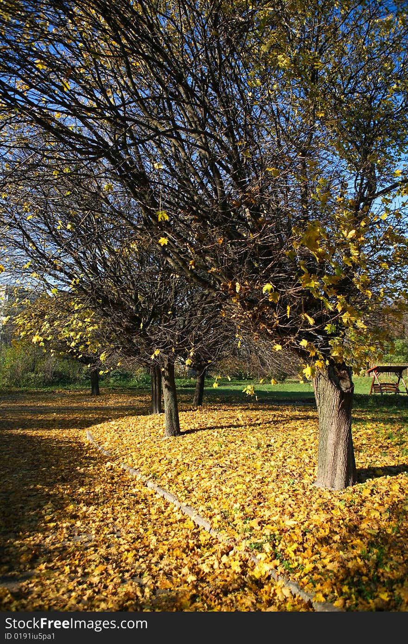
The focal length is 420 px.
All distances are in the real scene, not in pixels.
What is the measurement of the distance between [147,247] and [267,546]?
4749mm

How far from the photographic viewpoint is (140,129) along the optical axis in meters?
5.72

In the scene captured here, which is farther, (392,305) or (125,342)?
(125,342)

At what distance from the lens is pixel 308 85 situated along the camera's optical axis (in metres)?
5.36

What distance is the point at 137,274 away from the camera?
699cm

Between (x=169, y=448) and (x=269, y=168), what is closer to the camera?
(x=269, y=168)

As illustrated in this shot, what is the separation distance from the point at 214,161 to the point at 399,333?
3.36 m

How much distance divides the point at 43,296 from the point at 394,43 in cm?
778

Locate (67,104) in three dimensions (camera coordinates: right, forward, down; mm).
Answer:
(-1403, 4344, -2241)

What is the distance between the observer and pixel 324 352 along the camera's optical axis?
5.11 metres

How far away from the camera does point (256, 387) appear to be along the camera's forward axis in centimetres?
2945

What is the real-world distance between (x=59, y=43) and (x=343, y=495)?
6.12m

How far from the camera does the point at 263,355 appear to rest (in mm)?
9734

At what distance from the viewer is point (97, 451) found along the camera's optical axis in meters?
9.84

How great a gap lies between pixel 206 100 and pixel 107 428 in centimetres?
958

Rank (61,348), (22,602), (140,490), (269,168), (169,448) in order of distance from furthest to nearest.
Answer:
(61,348), (169,448), (140,490), (269,168), (22,602)

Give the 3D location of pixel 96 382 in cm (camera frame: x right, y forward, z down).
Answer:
(-633, 2494, 360)

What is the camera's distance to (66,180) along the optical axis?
654 centimetres

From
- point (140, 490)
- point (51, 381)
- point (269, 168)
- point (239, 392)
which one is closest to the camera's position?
point (269, 168)

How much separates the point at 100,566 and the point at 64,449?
6569 mm

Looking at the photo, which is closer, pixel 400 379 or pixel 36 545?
pixel 36 545

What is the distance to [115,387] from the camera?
101 ft

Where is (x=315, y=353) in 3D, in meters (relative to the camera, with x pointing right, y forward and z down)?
(1.22, 4.59, 0.34)
